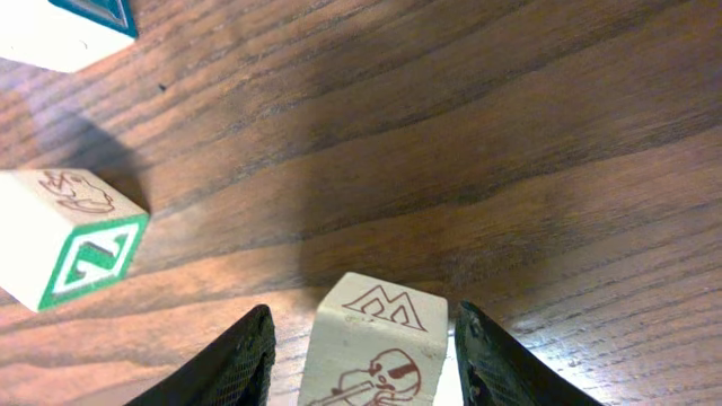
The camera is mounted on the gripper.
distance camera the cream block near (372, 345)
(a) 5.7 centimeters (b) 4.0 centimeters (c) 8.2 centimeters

(c)

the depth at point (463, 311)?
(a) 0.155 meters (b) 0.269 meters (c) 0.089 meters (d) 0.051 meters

(c)

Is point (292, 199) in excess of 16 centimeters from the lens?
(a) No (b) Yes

(a)

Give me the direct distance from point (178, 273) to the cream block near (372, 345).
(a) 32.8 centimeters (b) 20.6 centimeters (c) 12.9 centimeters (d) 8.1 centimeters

(d)

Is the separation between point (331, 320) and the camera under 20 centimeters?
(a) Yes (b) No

(a)

